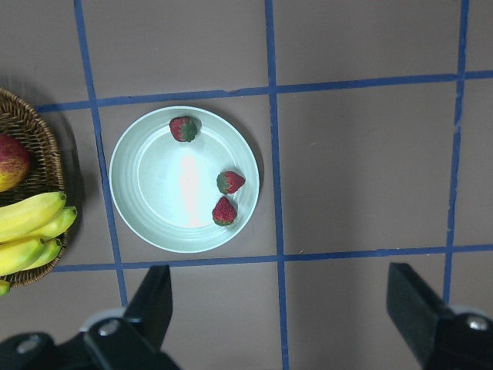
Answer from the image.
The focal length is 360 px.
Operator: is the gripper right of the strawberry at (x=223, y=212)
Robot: Yes.
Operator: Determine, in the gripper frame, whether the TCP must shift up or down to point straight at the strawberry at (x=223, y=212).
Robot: Down.
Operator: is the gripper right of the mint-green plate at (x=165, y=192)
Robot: Yes.
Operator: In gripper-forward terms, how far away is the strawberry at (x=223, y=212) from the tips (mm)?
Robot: 307 millimeters.
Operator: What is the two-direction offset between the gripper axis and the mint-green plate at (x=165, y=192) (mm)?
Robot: Left 139 millimeters / down 42 millimeters.
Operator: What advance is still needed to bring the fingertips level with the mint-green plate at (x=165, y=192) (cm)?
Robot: 33.0 centimeters.
